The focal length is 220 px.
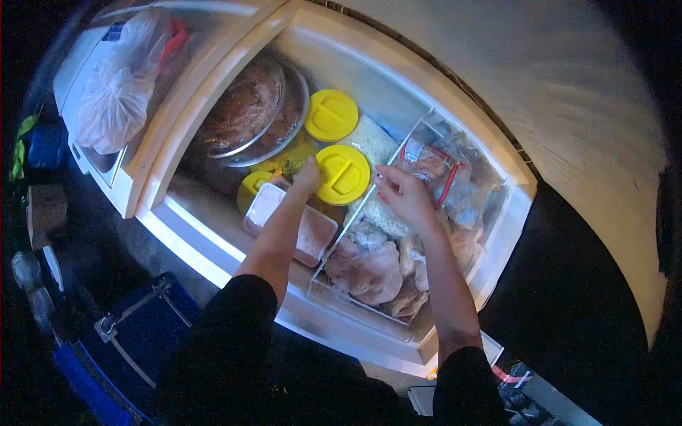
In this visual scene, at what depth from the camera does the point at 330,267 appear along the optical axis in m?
0.481

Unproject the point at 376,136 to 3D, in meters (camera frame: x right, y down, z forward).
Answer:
(0.108, -0.259, 0.611)

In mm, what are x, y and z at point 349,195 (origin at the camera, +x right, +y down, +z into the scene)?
(24, -72, 567)

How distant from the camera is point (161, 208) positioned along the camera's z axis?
0.357 metres

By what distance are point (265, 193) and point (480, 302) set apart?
2.046 feet

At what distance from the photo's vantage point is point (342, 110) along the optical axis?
591 mm

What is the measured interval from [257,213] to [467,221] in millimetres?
513

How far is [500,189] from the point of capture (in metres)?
0.477

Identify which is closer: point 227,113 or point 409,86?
point 409,86

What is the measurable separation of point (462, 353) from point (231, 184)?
2.461 feet

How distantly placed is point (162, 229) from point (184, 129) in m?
0.209

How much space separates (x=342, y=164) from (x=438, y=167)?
25.4 cm

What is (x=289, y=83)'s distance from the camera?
21.46 inches

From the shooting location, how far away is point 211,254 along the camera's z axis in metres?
0.380

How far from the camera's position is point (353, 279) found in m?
0.473

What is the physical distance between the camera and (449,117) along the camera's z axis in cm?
41.5

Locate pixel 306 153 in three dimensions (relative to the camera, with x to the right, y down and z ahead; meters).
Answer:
(-0.111, -0.229, 0.693)

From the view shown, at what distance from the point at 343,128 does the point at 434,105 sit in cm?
28.9

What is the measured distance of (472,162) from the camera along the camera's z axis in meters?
0.431
